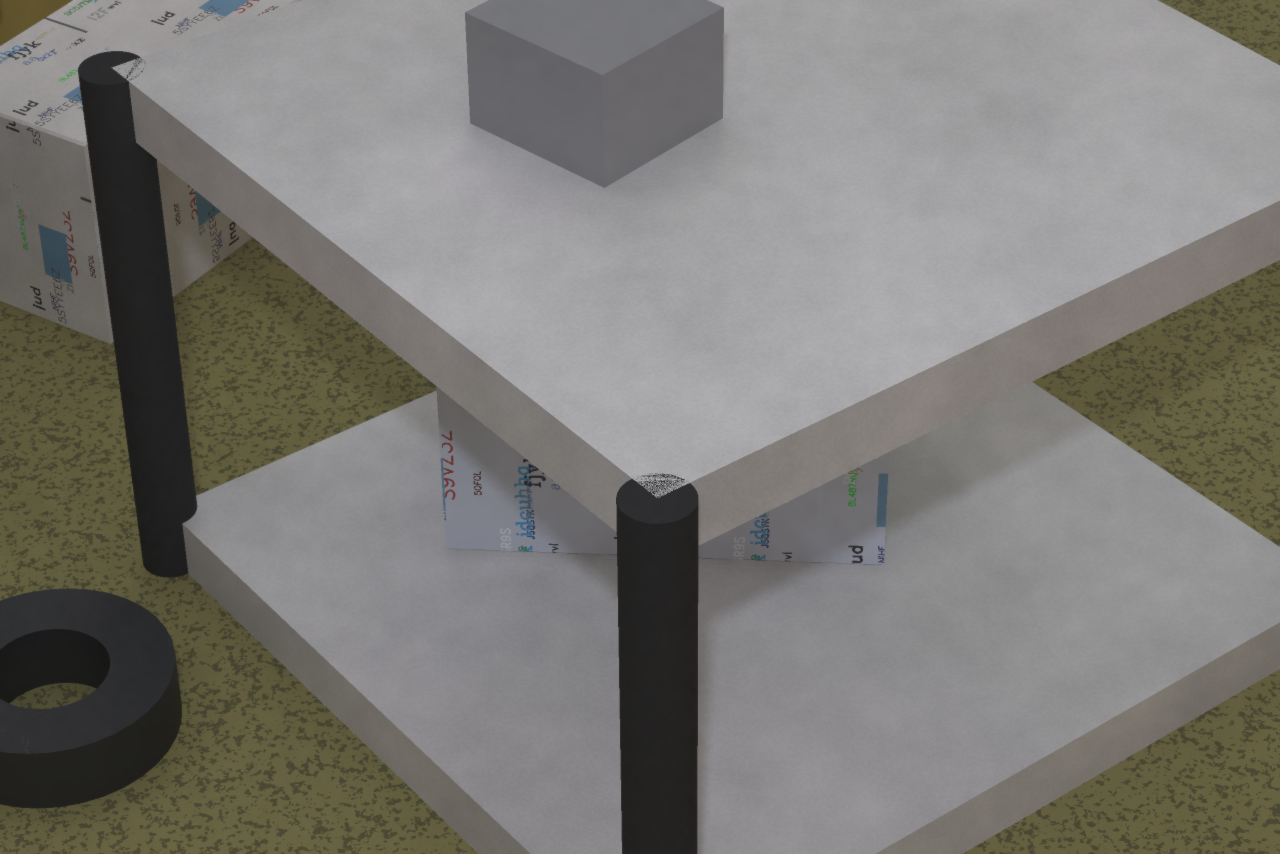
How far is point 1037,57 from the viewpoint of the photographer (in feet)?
2.598

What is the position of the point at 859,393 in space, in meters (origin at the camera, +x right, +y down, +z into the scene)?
(0.047, -0.007, 0.676)

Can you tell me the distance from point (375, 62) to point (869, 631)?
198 mm

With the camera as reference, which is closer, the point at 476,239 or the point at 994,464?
the point at 476,239

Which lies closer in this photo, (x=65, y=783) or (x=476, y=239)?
(x=476, y=239)

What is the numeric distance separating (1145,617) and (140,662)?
0.874 ft

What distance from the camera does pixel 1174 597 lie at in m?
0.841

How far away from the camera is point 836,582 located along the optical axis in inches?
33.36

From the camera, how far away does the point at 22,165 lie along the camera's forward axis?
949mm

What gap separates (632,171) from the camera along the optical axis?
2.460 feet

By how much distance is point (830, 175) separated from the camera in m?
0.748

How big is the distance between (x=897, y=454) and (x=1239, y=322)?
14.6cm

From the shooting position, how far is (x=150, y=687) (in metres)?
0.813

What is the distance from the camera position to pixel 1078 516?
87.0 centimetres

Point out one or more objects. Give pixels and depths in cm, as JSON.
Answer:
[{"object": "block", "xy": [595, 78], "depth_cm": 72.8}]

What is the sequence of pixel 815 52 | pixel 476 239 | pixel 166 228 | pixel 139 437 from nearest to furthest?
pixel 476 239 → pixel 815 52 → pixel 139 437 → pixel 166 228

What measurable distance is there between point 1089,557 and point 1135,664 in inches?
1.78

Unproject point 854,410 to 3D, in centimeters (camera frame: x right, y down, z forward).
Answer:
(4.6, -0.4, 67.4)
